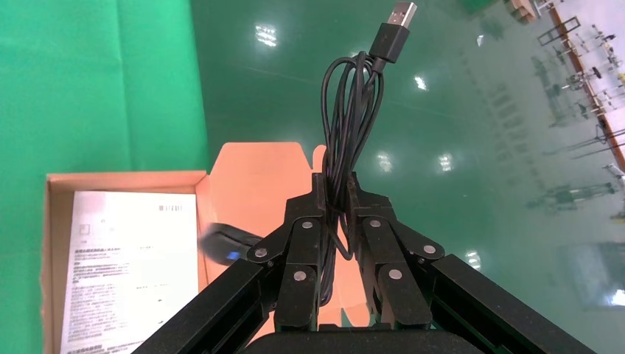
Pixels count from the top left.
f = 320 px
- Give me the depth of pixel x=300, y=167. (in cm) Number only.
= 57.4
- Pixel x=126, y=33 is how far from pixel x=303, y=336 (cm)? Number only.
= 58.8
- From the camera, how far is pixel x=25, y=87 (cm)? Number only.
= 40.0
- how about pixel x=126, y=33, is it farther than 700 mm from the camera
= No
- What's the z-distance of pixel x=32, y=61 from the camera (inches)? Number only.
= 16.3
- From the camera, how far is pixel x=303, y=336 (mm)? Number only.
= 66
